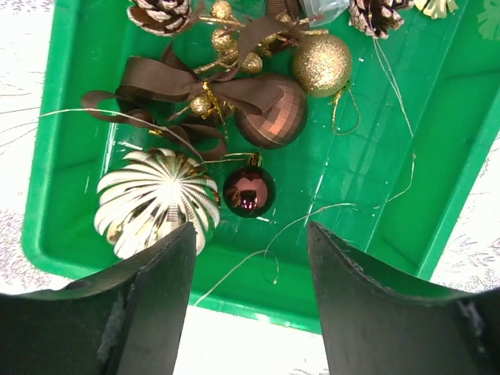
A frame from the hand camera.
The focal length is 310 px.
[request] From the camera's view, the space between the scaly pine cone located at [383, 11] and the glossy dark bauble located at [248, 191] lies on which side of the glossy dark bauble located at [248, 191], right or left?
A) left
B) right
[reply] B)
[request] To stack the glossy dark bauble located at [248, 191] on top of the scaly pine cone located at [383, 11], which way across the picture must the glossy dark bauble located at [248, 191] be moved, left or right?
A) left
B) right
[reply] B)
